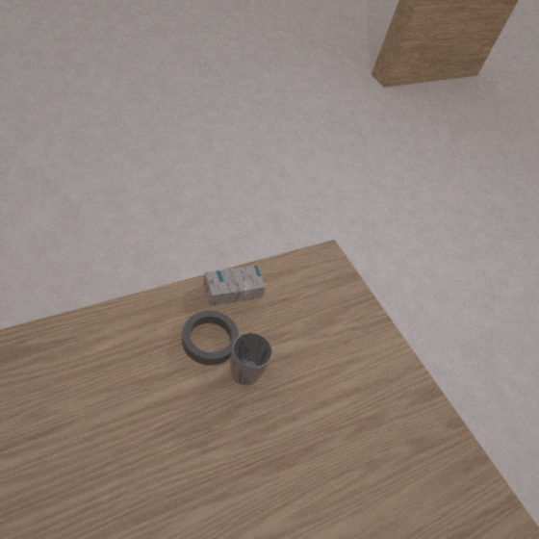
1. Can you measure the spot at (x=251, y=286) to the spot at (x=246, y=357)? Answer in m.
0.144
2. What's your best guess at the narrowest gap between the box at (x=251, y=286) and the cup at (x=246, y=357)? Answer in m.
0.118
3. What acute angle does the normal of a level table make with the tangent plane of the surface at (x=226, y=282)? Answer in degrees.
90
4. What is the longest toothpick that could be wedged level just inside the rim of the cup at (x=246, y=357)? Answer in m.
0.064
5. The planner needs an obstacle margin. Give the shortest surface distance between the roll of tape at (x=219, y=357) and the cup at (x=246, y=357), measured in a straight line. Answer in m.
0.008
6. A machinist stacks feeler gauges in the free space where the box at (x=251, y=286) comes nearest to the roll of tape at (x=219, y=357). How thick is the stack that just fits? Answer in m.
0.026
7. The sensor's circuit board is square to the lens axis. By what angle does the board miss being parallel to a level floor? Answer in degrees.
41
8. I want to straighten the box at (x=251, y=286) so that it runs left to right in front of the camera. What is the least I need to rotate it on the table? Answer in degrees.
19
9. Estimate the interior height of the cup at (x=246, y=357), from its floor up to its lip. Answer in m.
0.078
